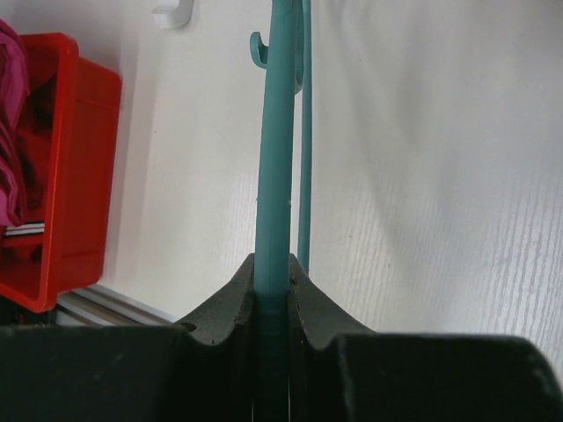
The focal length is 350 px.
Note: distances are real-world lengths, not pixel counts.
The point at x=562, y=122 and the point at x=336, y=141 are 15.5 cm apart.
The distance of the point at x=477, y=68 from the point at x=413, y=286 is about 16.8 cm.
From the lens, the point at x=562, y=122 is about 22.6 cm away.
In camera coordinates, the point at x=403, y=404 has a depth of 3.0 cm.
